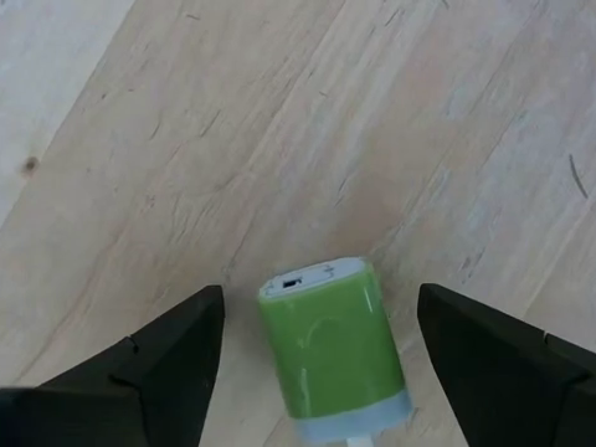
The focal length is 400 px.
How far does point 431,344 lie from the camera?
99 mm

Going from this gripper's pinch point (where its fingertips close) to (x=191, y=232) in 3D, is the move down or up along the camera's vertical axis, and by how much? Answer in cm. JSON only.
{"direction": "up", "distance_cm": 1.8}

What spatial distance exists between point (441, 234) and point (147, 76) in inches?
3.56

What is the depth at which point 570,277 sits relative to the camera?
0.120 meters

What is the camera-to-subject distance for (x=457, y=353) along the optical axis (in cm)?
8.8

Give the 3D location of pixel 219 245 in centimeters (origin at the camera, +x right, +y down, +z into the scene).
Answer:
(-2.1, 0.6, 10.8)

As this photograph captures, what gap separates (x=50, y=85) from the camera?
3.97 inches

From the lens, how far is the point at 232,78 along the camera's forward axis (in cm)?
10.6

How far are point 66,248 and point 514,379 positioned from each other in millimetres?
106

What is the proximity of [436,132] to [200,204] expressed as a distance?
0.222ft

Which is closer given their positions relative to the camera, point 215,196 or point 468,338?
point 468,338

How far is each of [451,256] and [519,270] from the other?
0.069ft

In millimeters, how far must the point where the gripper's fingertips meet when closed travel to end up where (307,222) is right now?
21

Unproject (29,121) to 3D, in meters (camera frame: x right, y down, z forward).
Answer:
(-0.070, -0.026, 0.101)

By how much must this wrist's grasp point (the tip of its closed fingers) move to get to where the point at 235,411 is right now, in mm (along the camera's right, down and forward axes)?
(-23, 33, 2)

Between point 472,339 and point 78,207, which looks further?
point 78,207

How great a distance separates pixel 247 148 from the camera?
10.7 cm

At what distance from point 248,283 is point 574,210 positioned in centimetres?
9.6

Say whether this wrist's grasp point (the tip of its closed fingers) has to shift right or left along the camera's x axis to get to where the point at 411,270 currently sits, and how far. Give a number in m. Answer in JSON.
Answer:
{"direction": "right", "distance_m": 0.026}

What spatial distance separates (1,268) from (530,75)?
0.154m

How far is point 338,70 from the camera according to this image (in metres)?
0.109

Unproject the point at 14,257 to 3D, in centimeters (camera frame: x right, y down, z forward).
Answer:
(-7.5, 0.9, 10.2)

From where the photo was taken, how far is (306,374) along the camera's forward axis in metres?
0.086

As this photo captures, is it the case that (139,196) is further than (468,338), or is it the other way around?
(139,196)

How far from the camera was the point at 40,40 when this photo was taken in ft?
0.328
